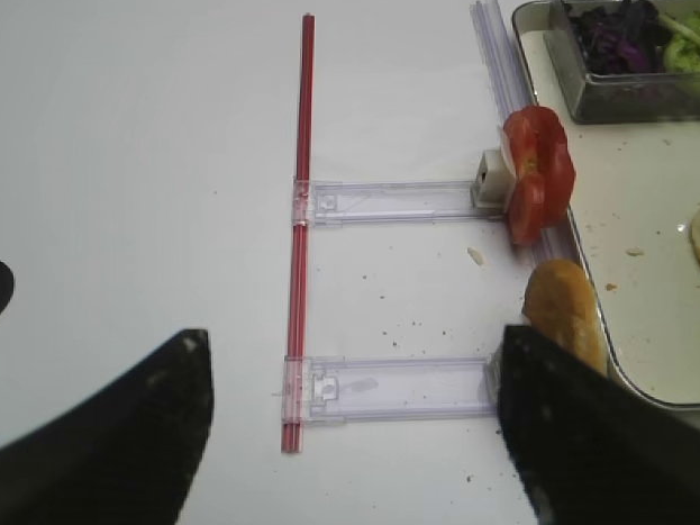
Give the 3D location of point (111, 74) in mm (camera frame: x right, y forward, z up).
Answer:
(-204, 470, 161)

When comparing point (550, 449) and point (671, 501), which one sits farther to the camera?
point (550, 449)

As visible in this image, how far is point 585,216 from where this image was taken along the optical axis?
38.6 cm

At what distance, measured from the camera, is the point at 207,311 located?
35.6 centimetres

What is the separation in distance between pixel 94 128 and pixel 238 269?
0.598 ft

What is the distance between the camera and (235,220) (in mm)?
392

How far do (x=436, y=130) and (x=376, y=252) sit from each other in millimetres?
125

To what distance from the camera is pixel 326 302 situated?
360mm

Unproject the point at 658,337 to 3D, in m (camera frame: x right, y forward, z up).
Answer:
(0.189, 0.341, -0.046)

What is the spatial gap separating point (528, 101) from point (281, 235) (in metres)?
0.228

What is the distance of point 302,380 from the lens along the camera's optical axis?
332 millimetres

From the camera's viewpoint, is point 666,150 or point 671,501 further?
point 666,150

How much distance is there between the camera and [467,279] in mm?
368

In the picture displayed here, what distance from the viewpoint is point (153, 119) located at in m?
0.443

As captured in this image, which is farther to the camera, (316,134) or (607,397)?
(316,134)

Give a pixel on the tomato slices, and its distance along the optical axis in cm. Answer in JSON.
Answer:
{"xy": [536, 183], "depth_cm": 33.5}

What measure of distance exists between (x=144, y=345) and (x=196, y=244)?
0.076 meters

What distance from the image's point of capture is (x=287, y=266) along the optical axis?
0.373m
